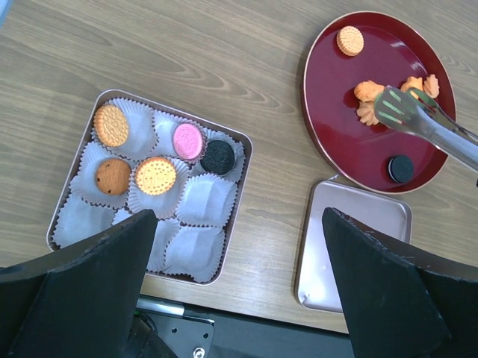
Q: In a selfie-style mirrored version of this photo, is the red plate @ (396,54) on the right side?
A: no
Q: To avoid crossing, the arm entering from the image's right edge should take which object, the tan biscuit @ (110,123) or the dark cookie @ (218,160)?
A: the dark cookie
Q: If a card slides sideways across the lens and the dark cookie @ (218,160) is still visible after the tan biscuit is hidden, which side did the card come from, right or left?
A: left
